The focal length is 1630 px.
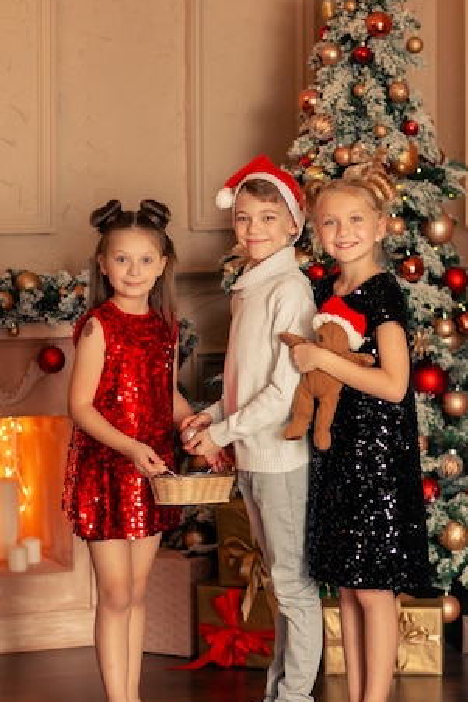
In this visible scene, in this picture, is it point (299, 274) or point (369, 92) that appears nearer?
point (299, 274)

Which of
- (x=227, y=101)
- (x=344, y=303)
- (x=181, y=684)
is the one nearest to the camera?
(x=344, y=303)

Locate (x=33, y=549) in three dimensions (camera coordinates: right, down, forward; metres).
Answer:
(-0.65, 0.65, 5.32)

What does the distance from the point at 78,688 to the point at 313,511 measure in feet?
3.55

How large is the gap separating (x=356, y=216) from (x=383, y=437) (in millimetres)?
531

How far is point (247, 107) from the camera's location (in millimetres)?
5756

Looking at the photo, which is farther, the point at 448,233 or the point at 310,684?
the point at 448,233

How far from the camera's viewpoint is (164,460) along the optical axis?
4.12 meters

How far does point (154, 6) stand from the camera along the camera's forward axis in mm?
5591

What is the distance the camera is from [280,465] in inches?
156

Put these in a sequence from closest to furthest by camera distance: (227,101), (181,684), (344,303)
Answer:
(344,303) → (181,684) → (227,101)

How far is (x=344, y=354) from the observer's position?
384 centimetres

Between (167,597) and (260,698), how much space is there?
2.12 feet

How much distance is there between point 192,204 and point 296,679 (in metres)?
2.10

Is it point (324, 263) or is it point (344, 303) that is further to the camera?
point (324, 263)

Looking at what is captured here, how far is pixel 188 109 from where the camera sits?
567cm

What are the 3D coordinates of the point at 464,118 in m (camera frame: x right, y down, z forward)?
(0.82, -0.83, 5.83)

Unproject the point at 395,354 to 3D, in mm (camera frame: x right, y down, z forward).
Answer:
(383, 9, 3872)

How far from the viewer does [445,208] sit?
5.95 m

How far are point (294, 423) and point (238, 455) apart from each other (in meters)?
0.24

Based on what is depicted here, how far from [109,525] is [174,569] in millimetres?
1082

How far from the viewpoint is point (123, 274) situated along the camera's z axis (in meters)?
4.03

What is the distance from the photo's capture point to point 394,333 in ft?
12.7
